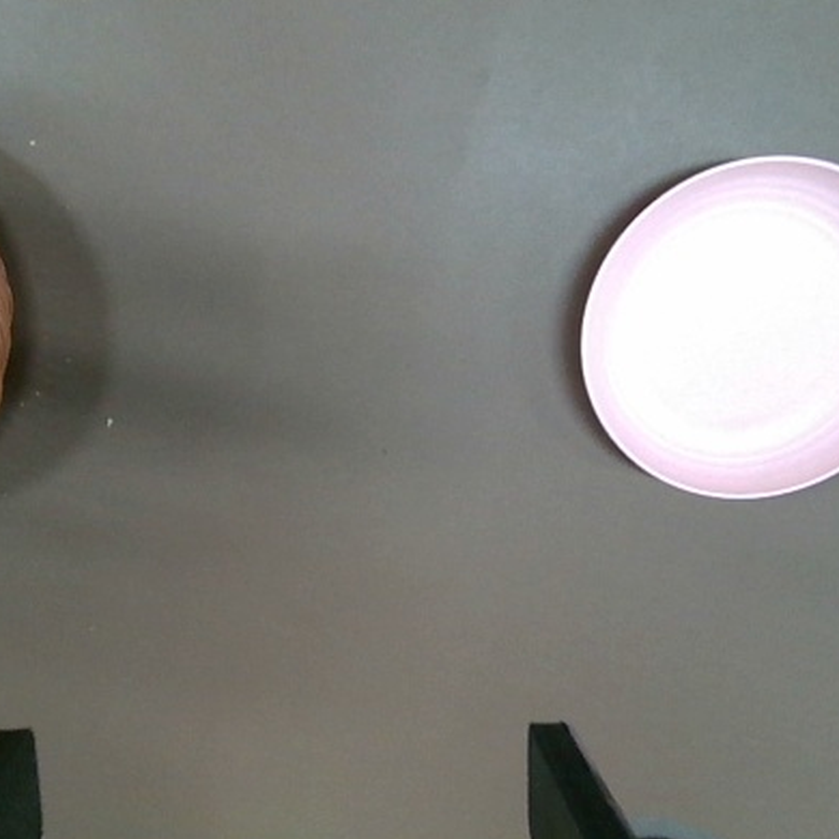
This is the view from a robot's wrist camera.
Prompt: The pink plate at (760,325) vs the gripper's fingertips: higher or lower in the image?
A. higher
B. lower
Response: A

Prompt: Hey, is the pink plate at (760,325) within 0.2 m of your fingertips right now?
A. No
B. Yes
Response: A

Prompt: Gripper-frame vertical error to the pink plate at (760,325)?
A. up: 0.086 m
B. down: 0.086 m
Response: A

